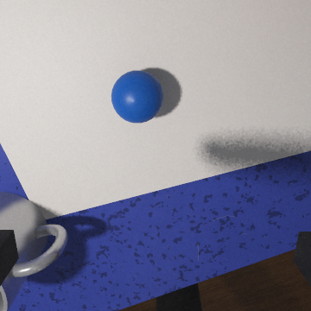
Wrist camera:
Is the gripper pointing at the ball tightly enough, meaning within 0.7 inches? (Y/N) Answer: N
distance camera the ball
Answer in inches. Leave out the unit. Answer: 8.0
